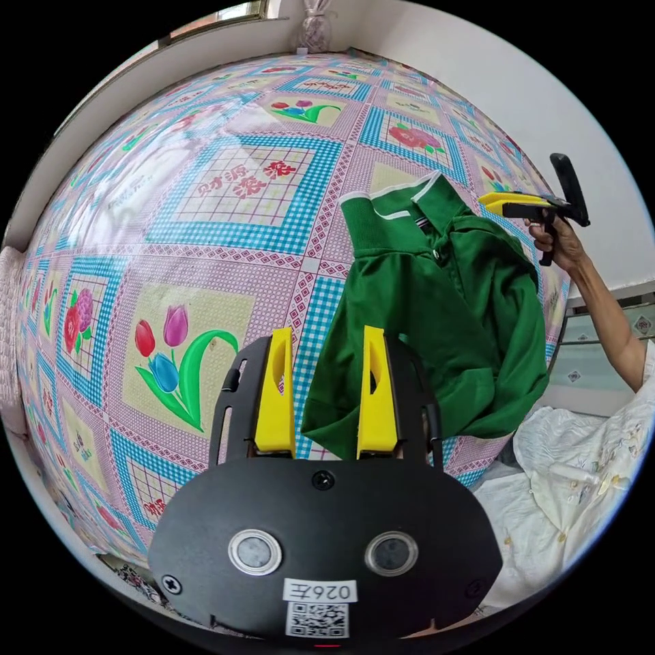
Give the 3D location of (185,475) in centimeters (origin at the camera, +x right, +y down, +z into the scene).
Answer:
(-19.2, 18.8, 16.4)

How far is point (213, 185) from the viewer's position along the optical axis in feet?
0.652

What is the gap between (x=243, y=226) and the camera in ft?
0.660

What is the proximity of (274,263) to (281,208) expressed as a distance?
0.081 m

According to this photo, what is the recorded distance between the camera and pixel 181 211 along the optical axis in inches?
7.47

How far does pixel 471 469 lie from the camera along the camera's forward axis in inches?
9.05

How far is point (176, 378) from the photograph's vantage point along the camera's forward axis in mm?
176

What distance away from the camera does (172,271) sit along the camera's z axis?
184 millimetres

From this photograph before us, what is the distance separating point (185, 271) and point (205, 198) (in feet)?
0.377

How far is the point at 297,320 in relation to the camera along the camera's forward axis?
0.198 m

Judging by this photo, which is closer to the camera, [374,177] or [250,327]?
[250,327]

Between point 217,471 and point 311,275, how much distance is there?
0.194 meters

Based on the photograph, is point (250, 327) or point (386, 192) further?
point (386, 192)

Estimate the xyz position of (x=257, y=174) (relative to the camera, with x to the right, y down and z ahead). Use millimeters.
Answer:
(-106, -230, 209)

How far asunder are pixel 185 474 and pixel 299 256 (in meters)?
0.315

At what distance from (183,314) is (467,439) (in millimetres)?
429

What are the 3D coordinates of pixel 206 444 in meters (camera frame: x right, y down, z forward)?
(-0.146, 0.131, 0.174)

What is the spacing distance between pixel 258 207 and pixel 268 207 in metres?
0.014

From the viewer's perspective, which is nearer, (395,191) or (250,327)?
(250,327)

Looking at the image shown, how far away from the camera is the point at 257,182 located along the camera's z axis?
0.683 ft

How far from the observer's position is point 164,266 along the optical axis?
0.182 meters
